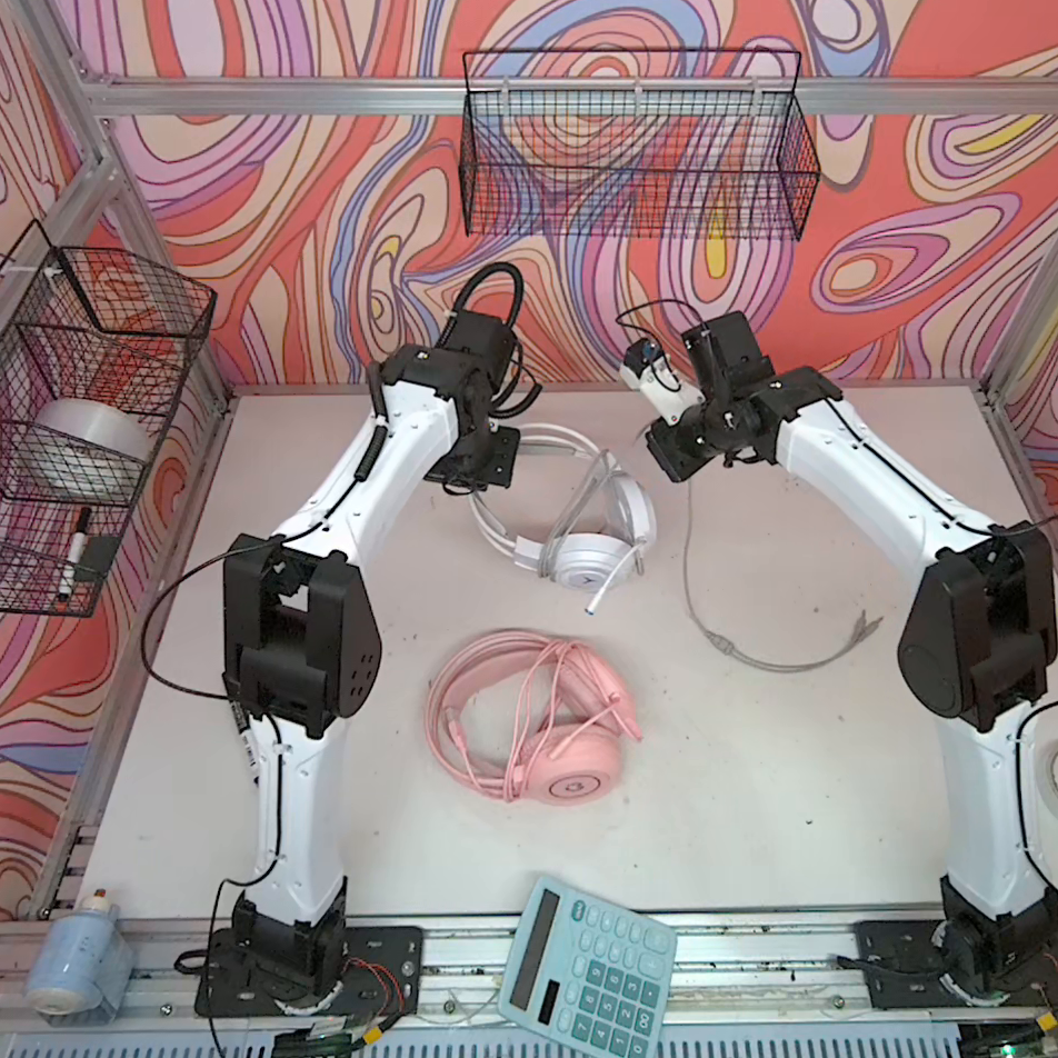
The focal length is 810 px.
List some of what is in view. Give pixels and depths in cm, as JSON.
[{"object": "pink headphones", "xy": [589, 719], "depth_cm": 77.3}, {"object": "grey tape roll", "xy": [72, 448], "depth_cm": 71.4}]
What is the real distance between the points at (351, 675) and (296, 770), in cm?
8.9
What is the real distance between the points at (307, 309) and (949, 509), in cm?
91.3
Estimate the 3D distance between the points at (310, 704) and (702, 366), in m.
0.46
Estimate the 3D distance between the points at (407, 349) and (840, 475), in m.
0.37
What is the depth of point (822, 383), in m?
0.70
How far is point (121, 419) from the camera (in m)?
0.76
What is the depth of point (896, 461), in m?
0.63
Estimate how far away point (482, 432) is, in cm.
77.8
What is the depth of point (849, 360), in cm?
127.4
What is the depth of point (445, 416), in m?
0.66
